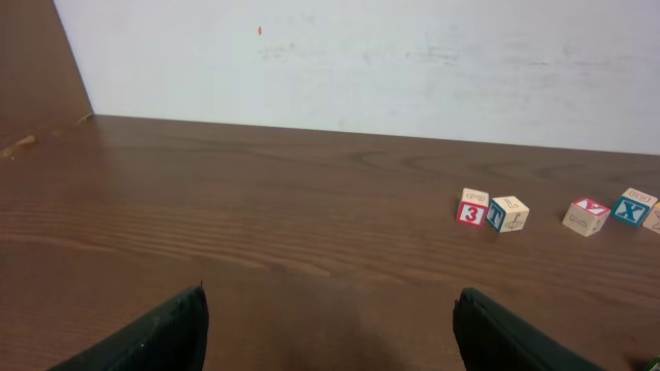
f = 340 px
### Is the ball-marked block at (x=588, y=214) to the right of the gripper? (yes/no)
Yes

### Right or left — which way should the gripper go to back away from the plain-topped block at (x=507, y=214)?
left

